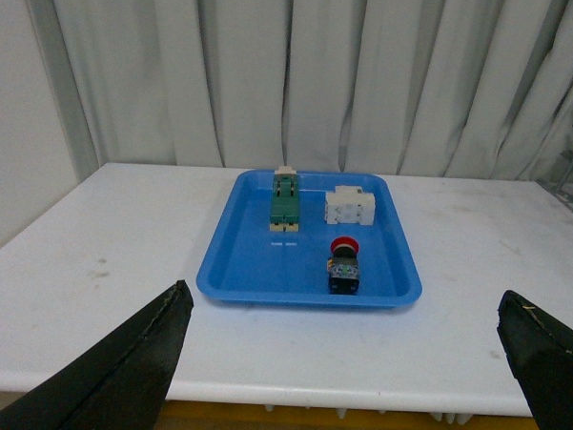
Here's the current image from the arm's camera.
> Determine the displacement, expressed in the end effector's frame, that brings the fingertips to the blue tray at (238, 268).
Left 9.7 centimetres, down 25.8 centimetres, forward 32.5 centimetres.
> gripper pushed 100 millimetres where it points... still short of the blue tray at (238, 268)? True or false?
True.
